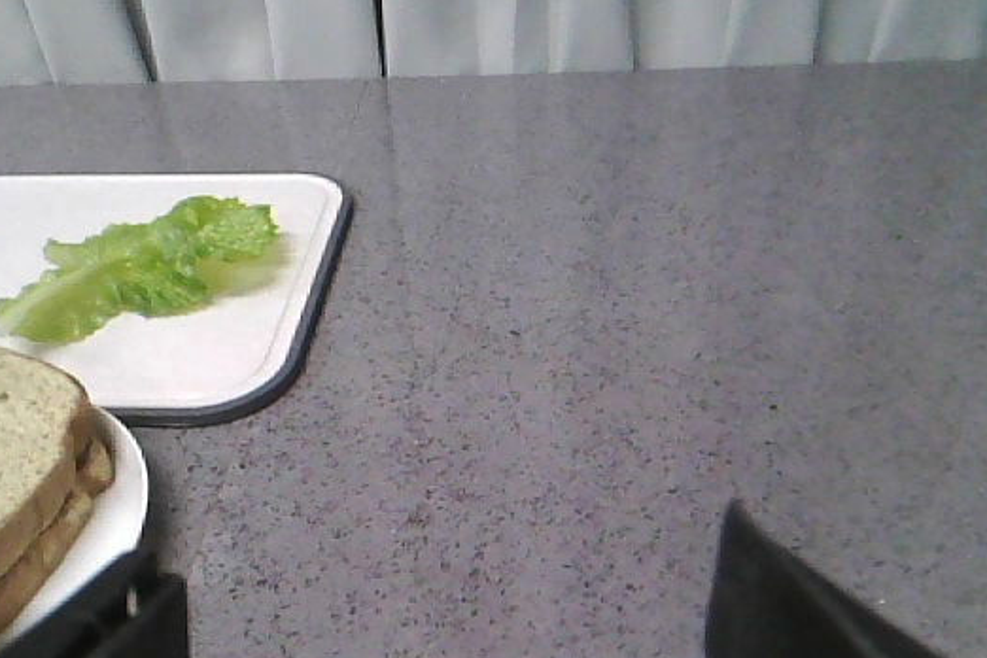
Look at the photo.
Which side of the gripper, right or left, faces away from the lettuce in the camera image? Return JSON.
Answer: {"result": "right"}
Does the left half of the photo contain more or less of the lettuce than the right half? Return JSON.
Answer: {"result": "more"}
